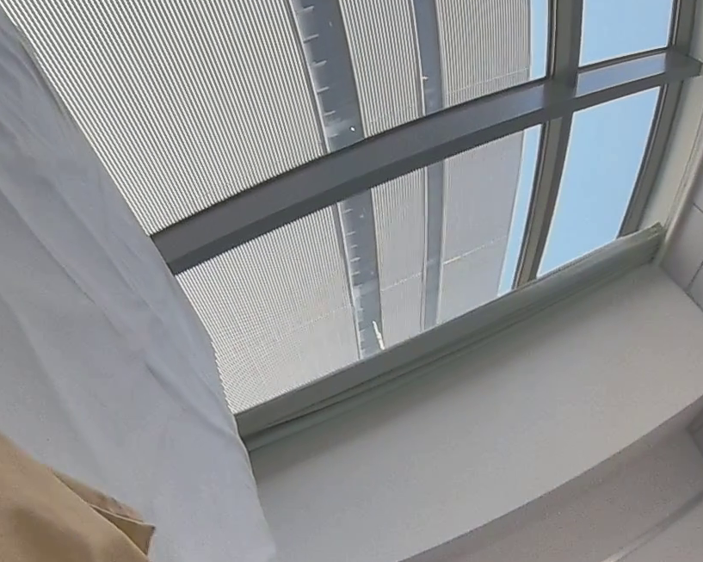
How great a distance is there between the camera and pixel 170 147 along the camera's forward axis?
1.227 m

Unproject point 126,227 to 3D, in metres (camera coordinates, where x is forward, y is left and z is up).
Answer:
(0.916, 0.483, 0.136)

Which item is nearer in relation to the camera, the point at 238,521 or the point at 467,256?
the point at 238,521

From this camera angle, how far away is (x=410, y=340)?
214.9 cm

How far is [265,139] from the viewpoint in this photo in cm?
138.5

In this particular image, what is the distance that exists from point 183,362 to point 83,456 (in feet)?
1.953

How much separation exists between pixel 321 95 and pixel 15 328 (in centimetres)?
128.5

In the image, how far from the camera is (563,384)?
87.27 inches

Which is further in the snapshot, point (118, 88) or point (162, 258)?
point (162, 258)

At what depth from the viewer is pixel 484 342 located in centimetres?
232.4

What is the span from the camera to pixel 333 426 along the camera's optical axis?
2087mm

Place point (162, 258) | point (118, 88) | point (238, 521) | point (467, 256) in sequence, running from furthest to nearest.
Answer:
point (467, 256) > point (162, 258) > point (118, 88) > point (238, 521)

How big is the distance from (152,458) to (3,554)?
34.1 centimetres

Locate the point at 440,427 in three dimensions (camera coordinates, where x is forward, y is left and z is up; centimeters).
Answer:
(209.2, -43.7, -65.5)

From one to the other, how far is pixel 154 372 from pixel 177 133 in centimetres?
85.8

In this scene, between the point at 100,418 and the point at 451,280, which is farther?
the point at 451,280

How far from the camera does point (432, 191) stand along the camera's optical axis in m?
1.769

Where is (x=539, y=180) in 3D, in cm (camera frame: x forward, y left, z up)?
(212.4, -86.5, 46.5)

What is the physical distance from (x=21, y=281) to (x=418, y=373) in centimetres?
204.9

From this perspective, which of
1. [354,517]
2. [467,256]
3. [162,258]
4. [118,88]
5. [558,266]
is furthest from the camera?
[558,266]

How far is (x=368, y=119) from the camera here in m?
1.533

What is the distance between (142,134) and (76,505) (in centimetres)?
119.8

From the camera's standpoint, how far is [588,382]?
222.7cm
